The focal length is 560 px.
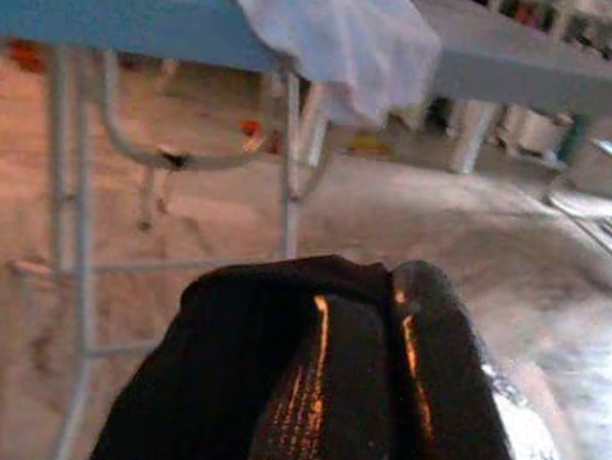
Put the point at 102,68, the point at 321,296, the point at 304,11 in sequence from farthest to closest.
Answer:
the point at 102,68
the point at 304,11
the point at 321,296

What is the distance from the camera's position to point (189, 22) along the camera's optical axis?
37.9cm

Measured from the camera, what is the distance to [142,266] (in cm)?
107.9

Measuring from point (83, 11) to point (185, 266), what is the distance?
78.0 cm

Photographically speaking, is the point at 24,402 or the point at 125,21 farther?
the point at 24,402

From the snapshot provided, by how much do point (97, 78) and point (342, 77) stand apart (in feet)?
1.72

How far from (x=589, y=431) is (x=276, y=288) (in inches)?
49.16

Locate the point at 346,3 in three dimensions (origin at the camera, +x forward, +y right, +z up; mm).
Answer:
(365, 26, 145)

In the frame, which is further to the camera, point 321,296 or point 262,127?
point 262,127

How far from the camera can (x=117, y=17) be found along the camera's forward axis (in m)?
0.37

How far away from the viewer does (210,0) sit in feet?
1.25

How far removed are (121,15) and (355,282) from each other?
13.24 inches

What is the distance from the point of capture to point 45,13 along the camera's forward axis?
353mm

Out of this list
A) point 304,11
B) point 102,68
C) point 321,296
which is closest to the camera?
point 321,296

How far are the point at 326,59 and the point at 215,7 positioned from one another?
0.08m

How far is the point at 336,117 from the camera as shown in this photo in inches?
17.24

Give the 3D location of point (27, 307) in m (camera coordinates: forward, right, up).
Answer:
(1.087, -0.531, -0.149)

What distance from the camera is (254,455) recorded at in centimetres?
6.1

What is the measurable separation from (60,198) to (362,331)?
0.84 m

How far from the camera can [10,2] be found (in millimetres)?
344

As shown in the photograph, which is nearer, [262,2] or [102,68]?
[262,2]

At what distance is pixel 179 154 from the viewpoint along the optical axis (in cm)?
88.2

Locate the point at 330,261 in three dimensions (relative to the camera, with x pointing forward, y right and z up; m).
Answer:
(0.100, 0.005, -0.006)
